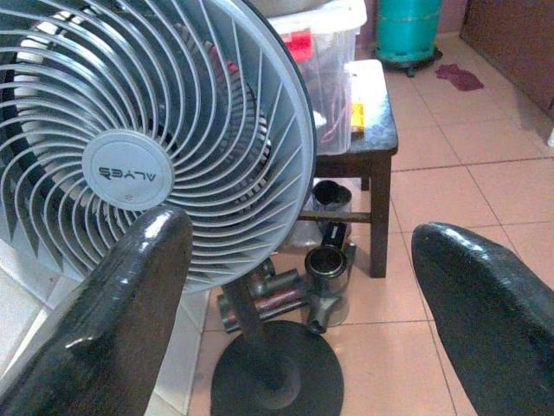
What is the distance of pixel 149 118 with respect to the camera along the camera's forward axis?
22.8 cm

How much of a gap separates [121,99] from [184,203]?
0.265ft

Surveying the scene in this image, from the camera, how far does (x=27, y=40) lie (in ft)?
0.70

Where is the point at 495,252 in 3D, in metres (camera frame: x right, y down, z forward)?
(0.046, 0.010, 0.076)

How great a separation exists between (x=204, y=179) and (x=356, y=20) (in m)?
0.34

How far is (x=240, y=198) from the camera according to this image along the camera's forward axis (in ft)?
0.88

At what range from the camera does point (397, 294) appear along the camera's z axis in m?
0.91

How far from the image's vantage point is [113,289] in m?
0.06

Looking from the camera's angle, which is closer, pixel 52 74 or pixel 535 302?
pixel 535 302

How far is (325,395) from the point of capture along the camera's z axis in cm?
77.3

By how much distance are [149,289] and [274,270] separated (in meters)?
0.98

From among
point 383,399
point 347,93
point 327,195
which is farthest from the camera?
point 327,195

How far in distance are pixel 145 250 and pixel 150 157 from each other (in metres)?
0.18

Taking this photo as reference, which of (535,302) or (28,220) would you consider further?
(28,220)

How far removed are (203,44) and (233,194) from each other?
0.10 meters

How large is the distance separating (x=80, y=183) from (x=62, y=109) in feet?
0.19

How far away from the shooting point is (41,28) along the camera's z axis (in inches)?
8.08

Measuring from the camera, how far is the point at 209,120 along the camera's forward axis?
22.7cm

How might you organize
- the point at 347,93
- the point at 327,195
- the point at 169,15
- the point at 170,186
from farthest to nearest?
the point at 327,195
the point at 347,93
the point at 170,186
the point at 169,15

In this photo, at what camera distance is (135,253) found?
0.07 metres

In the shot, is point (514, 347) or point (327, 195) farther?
point (327, 195)

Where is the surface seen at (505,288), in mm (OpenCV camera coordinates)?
(42, 16, 66)

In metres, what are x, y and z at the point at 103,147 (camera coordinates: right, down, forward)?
(-0.118, -0.038, 0.233)
